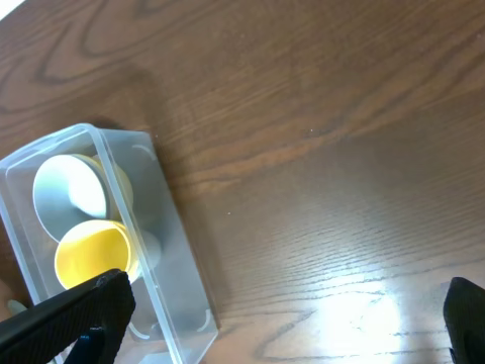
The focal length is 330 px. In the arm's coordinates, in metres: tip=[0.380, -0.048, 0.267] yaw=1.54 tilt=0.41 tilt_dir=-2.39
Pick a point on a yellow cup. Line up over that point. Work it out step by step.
Yellow cup: pixel (95, 251)
Spot straight below the gripper: (360, 179)
Error right in the picture ~ -0.277 m
Error up in the picture ~ -0.084 m
Picture right, in the arm's axes = (cos(yaw), sin(yaw)) = (cos(1.54), sin(1.54)) = (0.031, 1.000)
Picture up, in the arm's axes = (-sin(yaw), cos(yaw)) = (-1.000, 0.031)
Move = error right * picture right + error up * picture up = -0.277 * (0.031, 1.000) + (-0.084) * (-1.000, 0.031) = (0.075, -0.280) m
Target = tip + move = (0.380, -0.048) + (0.075, -0.280) = (0.455, -0.328) m
Length of the move = sqrt(0.075**2 + (-0.280)**2) = 0.290 m
Lined up already (within 0.02 m)? 0.290 >= 0.02, so no
